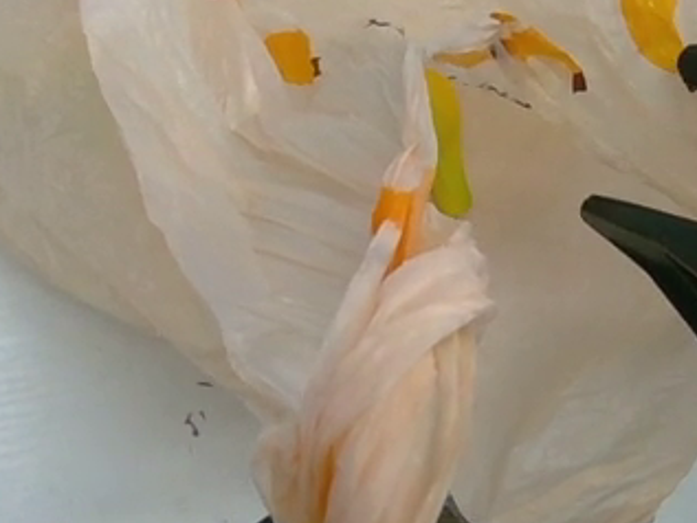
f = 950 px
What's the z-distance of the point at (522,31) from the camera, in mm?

293 millimeters.

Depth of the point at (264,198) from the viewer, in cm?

18.8 centimeters.

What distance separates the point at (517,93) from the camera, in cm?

29.4 centimeters.

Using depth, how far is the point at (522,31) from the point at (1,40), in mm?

156 millimeters.

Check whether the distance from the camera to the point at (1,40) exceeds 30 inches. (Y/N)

N.

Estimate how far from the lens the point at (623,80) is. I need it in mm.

301 millimeters.

